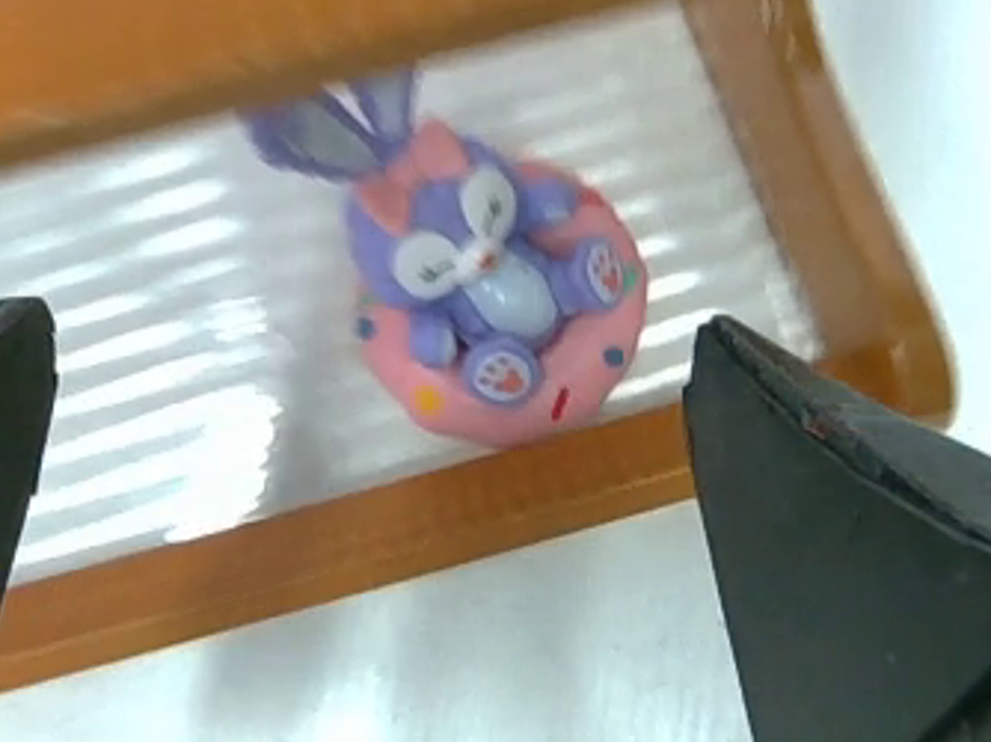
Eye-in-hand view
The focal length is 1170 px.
The gap between the jaw tips and the purple toy at <485, 274> is about 0.089 metres.
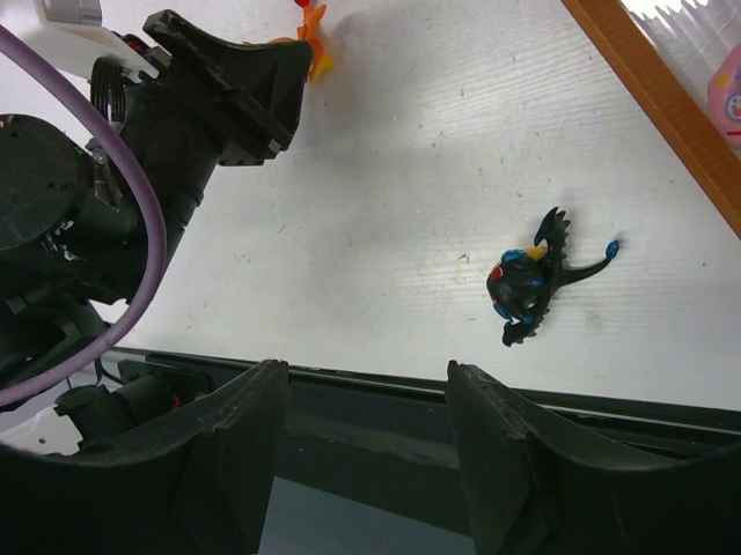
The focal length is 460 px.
The gap between the jaw tips and the black toy at <527, 283> is about 0.157 metres.
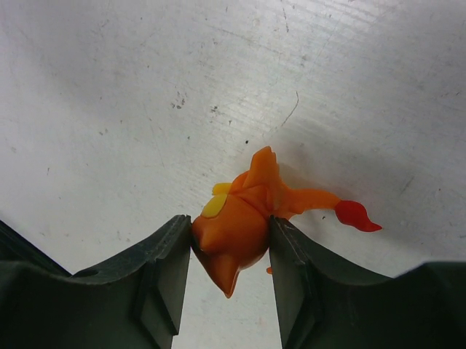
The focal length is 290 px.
The gap between the jaw tips and the orange toy at <236, 225> is about 0.019 metres.
